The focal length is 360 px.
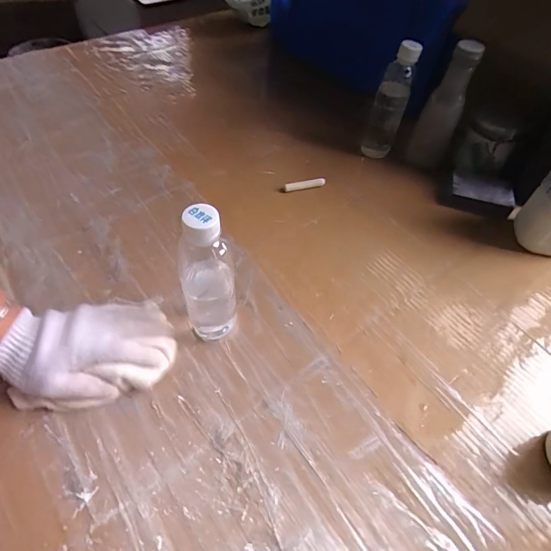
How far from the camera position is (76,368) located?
0.360 m

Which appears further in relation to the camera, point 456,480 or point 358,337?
point 358,337

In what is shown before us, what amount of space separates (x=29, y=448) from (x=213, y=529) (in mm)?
204

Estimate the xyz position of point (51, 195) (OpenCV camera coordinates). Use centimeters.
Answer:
(-36.0, -12.9, 57.5)

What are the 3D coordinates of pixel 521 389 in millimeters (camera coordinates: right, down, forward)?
(286, 132, 417)

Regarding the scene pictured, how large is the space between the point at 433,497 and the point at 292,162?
53.7cm

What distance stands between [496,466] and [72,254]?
23.10 inches

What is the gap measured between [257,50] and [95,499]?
102.3 centimetres

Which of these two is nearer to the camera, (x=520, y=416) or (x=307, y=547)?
(x=307, y=547)

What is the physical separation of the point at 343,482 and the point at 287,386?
0.110 meters

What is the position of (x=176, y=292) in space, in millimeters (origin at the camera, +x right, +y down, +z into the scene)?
(-131, 23, 473)

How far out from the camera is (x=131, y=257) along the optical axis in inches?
20.15

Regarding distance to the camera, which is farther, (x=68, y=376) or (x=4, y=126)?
(x=4, y=126)

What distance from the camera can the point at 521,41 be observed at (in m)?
0.614

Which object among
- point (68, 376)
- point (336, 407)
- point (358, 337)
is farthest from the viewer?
point (358, 337)

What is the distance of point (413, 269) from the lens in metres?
0.521

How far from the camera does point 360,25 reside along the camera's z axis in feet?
2.776

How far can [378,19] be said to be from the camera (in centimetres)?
82.7

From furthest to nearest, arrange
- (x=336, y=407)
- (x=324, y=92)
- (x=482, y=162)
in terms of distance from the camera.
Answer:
(x=324, y=92) > (x=482, y=162) > (x=336, y=407)

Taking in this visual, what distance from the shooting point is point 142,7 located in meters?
0.979

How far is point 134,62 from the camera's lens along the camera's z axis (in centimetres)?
85.4

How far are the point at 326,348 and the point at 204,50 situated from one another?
0.923m

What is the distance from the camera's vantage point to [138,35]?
93.0 cm
